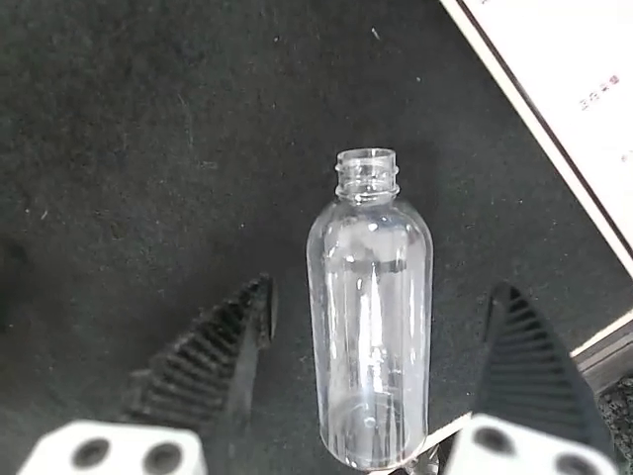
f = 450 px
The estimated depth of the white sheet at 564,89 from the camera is fifteen centimetres.
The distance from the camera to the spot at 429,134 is sixteen centimetres.
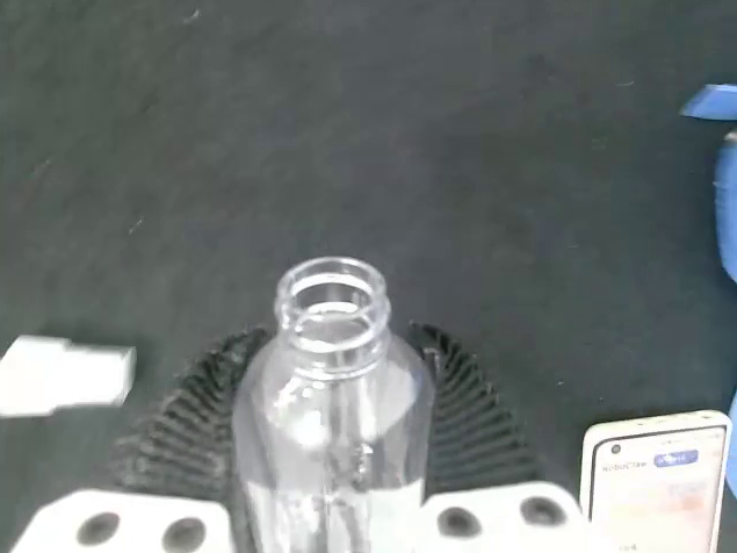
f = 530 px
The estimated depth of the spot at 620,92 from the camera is twenty-three centimetres.
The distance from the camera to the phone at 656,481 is twenty-six centimetres.
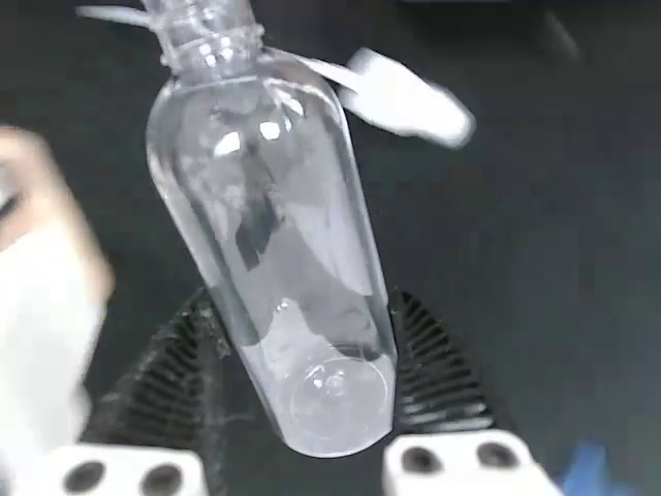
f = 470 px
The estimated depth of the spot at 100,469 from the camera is eight centimetres.
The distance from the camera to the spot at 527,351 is twenty-eight centimetres.
